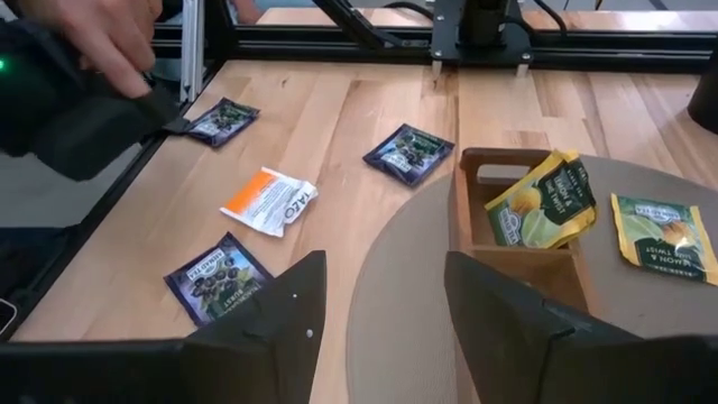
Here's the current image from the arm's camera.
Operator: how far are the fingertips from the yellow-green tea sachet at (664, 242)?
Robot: 30cm.
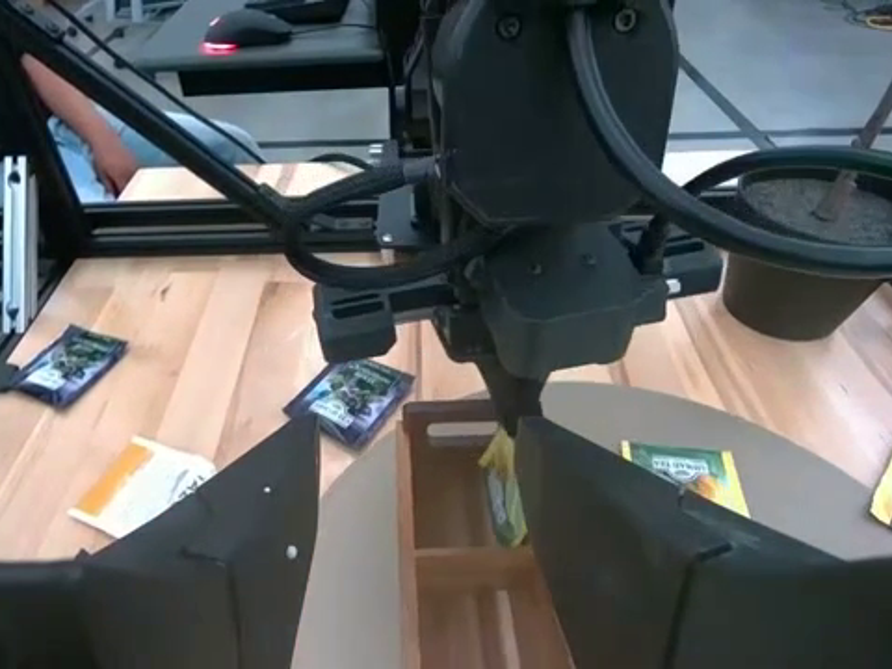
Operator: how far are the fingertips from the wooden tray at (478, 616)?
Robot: 24cm.
